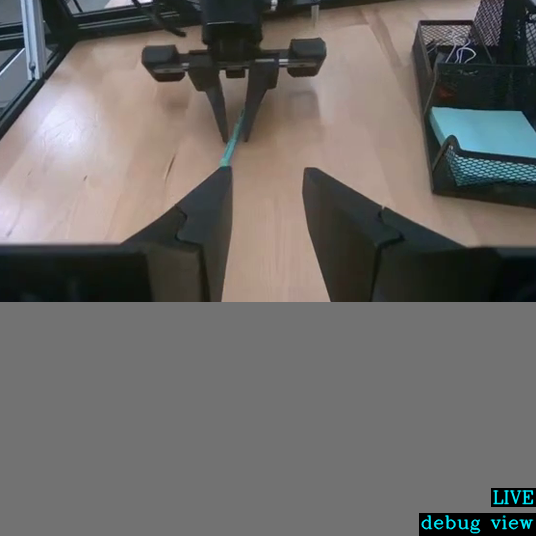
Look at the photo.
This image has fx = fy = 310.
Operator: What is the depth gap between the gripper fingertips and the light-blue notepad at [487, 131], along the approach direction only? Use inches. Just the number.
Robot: 5.6
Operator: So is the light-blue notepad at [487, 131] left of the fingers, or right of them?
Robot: right
